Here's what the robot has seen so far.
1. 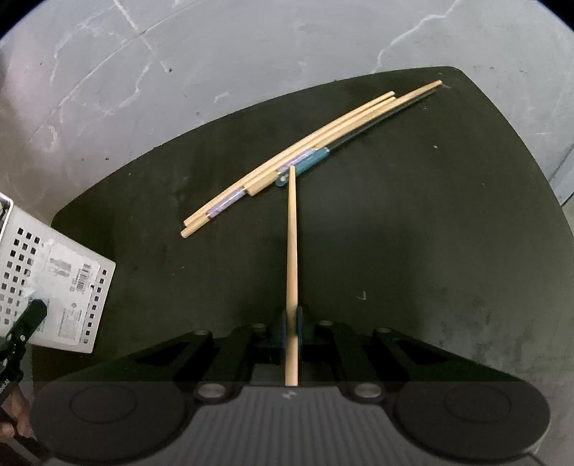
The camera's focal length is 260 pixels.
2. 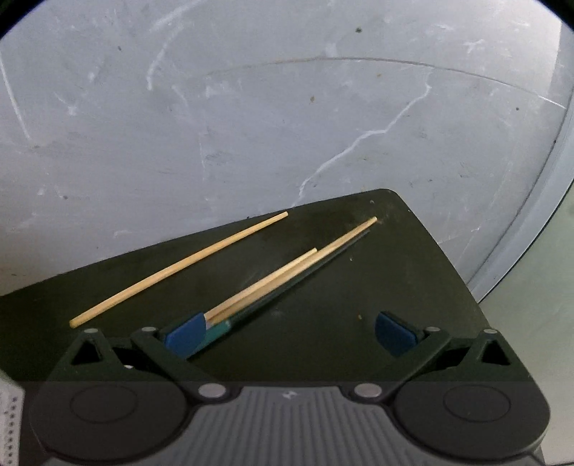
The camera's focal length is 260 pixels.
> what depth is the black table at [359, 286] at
That's 176 mm.
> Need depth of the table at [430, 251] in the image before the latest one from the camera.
The camera is 151 mm from the table at [430, 251] in the image before the latest one.
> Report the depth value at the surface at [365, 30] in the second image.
I'd estimate 116 mm.
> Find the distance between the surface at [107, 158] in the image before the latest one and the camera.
That's 276 mm.
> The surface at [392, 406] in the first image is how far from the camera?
It's 46 mm away.
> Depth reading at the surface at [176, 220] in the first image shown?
Looks like 223 mm.
